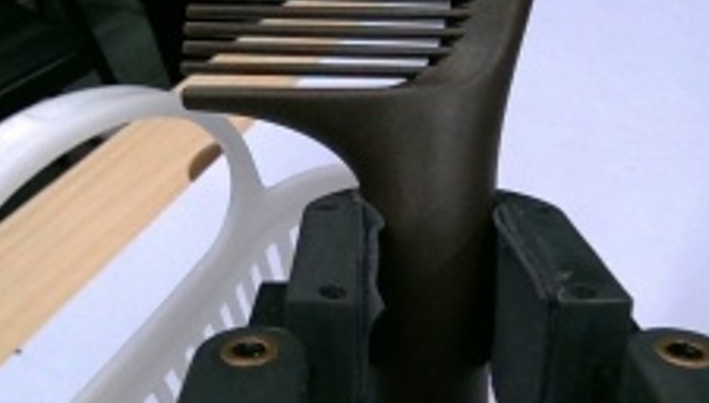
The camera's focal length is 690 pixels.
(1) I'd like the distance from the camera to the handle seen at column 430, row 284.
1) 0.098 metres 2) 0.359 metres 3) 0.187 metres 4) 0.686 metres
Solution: 1)
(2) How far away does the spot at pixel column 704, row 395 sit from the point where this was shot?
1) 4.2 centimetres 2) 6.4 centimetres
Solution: 2)
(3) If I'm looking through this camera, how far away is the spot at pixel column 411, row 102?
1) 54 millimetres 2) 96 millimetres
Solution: 2)
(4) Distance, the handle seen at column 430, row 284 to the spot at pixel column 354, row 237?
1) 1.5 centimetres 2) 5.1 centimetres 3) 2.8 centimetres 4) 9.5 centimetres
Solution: 1)
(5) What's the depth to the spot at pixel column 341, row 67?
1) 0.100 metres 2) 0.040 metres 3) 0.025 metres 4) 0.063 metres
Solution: 1)
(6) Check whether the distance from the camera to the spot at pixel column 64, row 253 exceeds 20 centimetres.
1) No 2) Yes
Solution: 2)
